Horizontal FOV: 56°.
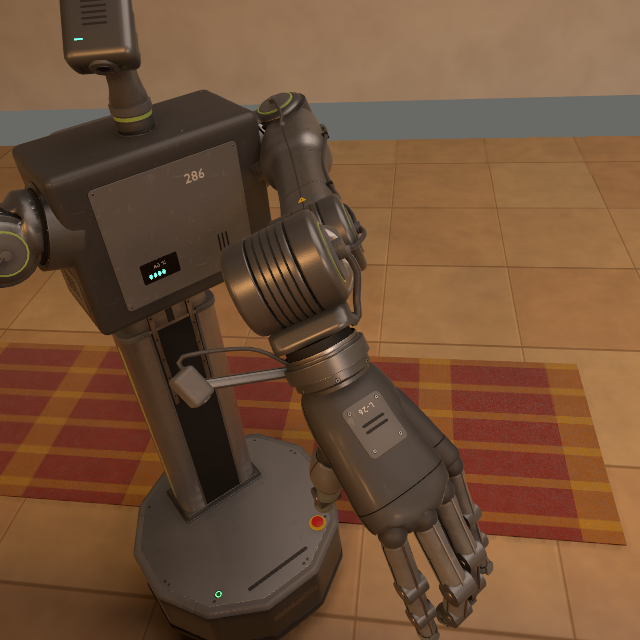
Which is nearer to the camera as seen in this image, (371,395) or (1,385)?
(371,395)

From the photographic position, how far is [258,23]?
4.69 metres

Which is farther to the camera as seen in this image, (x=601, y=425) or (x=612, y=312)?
(x=612, y=312)

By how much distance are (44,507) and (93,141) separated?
5.265 ft

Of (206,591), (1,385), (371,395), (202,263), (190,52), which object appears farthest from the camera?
(190,52)

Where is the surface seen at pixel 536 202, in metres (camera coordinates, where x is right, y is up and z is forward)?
(1.252, 0.679, 3.483)

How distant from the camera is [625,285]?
9.268 ft

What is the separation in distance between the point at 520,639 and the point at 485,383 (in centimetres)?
97.5

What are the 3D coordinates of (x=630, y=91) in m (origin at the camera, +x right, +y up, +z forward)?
(2.389, 1.758, 4.636)

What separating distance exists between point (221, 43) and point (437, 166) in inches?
84.98

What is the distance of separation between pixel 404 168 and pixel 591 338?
6.087 ft

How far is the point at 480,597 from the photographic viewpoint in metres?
1.75

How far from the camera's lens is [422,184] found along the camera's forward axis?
3759 mm

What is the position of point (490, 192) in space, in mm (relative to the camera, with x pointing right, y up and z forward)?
(1023, 765, 3616)

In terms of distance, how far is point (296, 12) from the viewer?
4600mm

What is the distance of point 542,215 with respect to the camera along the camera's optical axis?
3.37 metres

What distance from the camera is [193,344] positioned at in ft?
4.64

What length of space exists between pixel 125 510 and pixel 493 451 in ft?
4.25

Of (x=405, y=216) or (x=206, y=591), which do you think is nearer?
(x=206, y=591)

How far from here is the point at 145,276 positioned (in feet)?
3.31

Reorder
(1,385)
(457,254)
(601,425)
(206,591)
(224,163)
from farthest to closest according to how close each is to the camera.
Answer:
(457,254) > (1,385) > (601,425) > (206,591) > (224,163)

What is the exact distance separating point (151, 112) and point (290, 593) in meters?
1.21

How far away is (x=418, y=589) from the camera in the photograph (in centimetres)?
42.6
